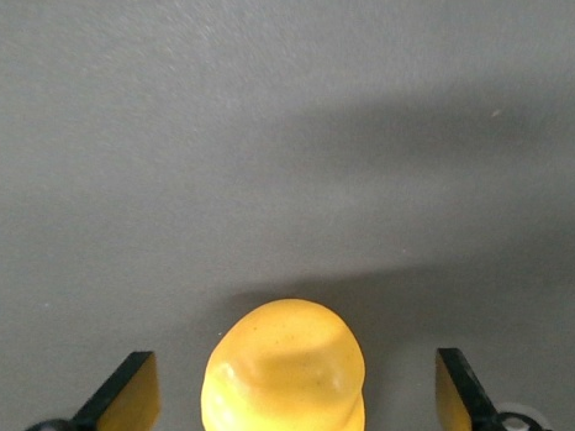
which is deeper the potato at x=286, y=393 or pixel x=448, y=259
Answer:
pixel x=448, y=259
